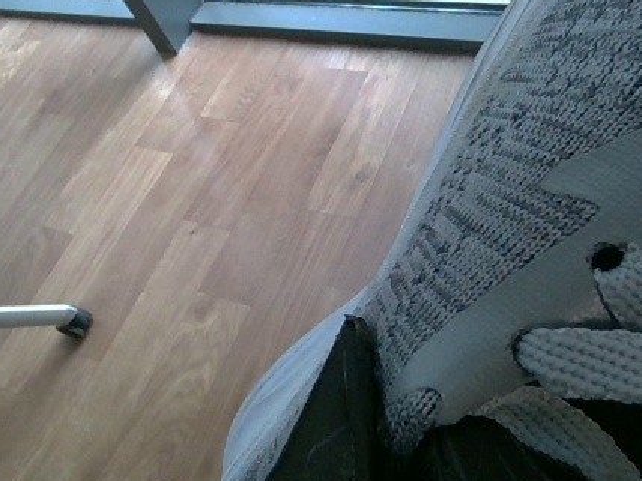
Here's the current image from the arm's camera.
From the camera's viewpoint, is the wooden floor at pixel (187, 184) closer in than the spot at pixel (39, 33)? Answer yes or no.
yes

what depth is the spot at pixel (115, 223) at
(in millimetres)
1087 mm

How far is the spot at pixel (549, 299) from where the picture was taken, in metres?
0.070 m

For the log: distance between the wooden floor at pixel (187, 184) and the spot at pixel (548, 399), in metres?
1.053 m

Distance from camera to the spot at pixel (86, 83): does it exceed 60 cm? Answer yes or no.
yes

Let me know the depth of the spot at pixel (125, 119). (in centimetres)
124.7 cm

